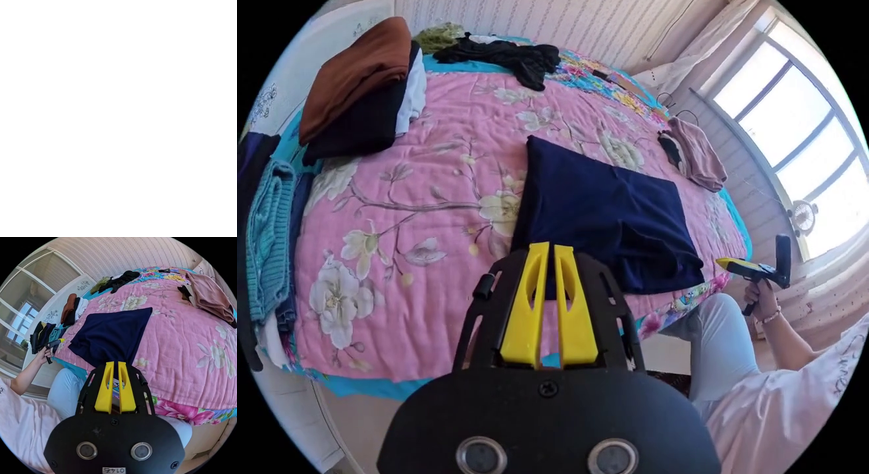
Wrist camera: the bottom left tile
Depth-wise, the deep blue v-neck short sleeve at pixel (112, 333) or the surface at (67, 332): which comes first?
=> the deep blue v-neck short sleeve at pixel (112, 333)
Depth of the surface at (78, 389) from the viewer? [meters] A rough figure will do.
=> 0.40 meters
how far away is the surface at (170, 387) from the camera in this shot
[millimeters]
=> 145 millimeters
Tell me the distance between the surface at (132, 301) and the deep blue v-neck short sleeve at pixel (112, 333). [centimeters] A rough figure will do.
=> 25 centimeters
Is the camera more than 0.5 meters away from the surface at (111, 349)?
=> no
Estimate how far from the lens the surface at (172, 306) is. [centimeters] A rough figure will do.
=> 22 centimeters
